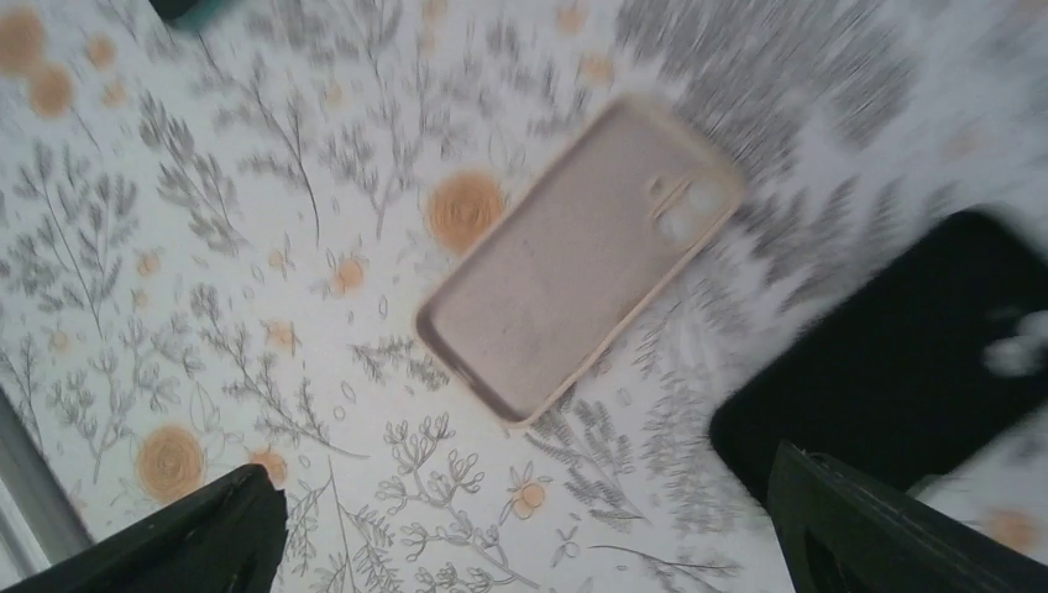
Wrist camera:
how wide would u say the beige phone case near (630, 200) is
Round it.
Approximately 8 centimeters.
